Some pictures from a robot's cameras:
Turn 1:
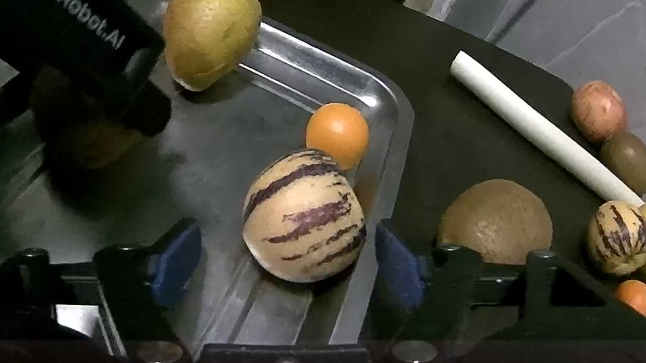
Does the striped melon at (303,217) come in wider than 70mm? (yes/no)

No

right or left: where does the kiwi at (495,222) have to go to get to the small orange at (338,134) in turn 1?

Left

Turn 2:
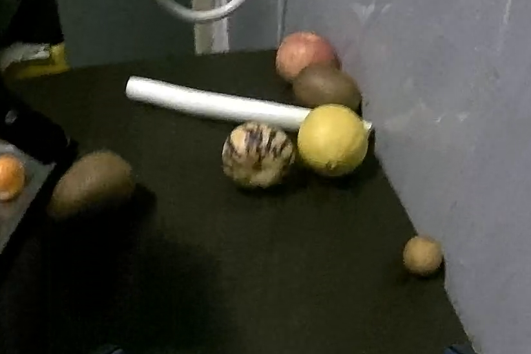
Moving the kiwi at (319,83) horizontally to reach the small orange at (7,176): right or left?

Left

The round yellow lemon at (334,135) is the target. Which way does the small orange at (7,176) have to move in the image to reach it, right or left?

Right

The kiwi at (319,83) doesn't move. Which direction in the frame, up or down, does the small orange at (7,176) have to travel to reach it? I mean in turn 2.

Up

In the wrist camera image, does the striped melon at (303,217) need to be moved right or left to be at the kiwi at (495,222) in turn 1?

Right

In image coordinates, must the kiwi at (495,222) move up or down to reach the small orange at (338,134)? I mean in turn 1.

Up

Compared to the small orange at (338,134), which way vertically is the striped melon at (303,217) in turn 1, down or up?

Down

